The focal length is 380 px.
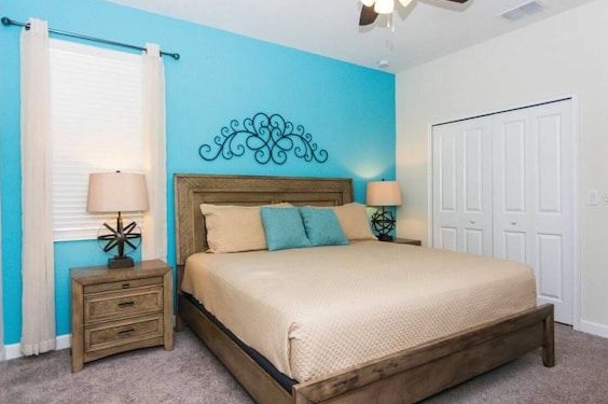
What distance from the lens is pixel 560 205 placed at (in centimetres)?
322

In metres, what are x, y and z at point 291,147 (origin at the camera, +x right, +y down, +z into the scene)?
(-0.13, -0.58, 3.97)

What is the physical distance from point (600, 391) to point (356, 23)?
320 centimetres

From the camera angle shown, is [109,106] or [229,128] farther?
[229,128]

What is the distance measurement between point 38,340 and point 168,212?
127cm

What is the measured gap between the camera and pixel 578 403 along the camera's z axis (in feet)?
6.46

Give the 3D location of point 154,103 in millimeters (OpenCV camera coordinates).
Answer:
(-1237, -814, 3134)

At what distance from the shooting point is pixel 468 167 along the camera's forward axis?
4.00m

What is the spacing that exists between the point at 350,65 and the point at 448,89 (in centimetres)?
114

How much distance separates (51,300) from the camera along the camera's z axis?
2.72 metres

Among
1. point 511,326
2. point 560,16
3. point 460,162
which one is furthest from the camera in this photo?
point 460,162

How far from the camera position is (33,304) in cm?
265

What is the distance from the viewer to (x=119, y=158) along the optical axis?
9.99 feet

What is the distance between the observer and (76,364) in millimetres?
2415

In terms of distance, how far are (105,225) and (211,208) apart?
0.83 metres

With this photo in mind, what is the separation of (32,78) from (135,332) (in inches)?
76.1

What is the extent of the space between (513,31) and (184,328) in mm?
4005

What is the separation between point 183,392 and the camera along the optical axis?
216cm

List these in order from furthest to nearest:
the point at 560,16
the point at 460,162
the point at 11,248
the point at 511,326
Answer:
the point at 460,162
the point at 560,16
the point at 11,248
the point at 511,326

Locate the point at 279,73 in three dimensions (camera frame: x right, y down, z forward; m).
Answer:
(-0.25, -1.32, 3.86)

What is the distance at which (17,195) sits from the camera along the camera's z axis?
2.70 meters

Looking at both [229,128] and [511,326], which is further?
[229,128]
